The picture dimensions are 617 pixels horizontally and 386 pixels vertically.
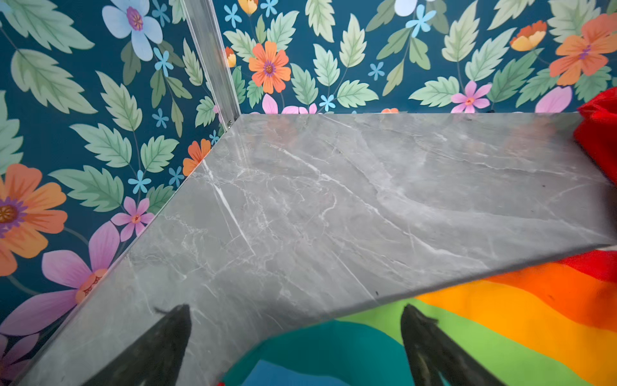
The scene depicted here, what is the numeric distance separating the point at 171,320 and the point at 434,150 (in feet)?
1.145

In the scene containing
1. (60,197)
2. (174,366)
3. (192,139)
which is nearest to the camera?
(174,366)

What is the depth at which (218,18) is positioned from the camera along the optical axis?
1.325ft

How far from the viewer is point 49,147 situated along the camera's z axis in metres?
0.219

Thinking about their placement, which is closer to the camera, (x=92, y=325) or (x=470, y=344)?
(x=470, y=344)

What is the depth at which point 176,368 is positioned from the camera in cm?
8.7

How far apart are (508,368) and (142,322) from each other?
276 millimetres

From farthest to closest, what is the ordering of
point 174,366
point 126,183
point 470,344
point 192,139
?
point 192,139
point 126,183
point 470,344
point 174,366

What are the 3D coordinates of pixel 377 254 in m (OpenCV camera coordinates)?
(0.074, 0.055, 0.207)

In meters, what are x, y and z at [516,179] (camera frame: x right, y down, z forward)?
(0.257, -0.016, 0.255)

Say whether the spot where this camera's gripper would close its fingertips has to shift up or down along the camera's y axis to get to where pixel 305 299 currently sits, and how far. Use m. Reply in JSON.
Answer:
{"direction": "down", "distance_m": 0.035}

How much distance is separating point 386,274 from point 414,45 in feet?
1.174

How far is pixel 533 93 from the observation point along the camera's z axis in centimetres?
35.8

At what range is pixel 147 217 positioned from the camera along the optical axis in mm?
321

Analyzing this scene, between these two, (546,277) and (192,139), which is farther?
(192,139)

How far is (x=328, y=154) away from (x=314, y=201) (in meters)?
0.096

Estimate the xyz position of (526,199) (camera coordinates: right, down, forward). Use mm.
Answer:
(246, 6, 234)

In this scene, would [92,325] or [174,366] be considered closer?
[174,366]

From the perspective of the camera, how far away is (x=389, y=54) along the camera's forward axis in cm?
37.3

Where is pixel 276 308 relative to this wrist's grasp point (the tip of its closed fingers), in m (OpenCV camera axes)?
(-0.020, 0.041, 0.088)

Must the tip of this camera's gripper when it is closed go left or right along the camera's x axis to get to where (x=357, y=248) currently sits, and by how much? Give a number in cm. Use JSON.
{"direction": "right", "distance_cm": 5.7}

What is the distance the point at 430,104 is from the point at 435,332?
0.434 meters

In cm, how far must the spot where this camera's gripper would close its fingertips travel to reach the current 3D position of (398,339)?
10.1

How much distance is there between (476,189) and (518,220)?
0.048 m

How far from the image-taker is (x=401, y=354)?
0.478 feet

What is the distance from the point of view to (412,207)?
0.797 ft

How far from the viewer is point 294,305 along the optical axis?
0.601 feet
